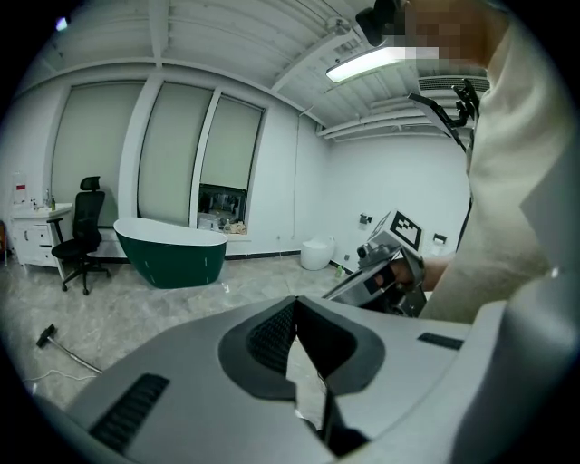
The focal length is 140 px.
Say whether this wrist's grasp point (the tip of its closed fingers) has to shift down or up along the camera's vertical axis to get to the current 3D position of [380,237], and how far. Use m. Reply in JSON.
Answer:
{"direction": "up", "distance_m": 0.045}

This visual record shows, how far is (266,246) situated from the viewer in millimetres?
2451

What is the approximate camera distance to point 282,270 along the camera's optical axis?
213.9cm

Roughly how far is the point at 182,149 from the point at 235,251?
1.713 m

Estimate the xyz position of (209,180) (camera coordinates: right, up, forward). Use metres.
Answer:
(-1.234, 0.764, 1.792)

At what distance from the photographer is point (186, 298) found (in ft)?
3.630

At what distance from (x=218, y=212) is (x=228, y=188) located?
1.355ft

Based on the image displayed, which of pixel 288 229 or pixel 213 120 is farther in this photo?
pixel 288 229

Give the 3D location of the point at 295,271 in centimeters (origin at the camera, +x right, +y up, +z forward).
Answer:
(5.0, -64.4, 218.5)

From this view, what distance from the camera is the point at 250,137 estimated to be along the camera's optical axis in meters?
1.915

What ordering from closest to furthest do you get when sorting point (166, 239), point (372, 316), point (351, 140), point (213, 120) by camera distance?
point (372, 316) < point (166, 239) < point (213, 120) < point (351, 140)

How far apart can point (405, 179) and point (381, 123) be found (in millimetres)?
905

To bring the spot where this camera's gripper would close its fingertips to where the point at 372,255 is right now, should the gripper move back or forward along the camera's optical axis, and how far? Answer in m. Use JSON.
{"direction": "forward", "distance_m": 0.090}

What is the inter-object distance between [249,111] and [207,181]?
132.9cm

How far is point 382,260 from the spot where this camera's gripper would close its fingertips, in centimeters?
13.2

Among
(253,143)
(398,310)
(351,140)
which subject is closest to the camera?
(398,310)

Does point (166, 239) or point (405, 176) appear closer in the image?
point (166, 239)

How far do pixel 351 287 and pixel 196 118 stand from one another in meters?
2.499

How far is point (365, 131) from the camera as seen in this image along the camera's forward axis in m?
1.956

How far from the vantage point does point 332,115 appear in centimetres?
209.5

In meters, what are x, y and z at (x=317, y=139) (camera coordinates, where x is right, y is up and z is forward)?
(0.498, 1.874, 2.433)

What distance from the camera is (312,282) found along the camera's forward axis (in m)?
1.953

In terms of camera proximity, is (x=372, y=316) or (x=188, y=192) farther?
(x=188, y=192)

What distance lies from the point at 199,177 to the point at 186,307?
158.7 centimetres

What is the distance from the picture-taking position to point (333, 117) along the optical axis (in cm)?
213.5

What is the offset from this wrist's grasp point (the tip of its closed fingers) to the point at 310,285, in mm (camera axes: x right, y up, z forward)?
(242, -704, 1766)

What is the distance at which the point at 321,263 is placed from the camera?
7.656 feet
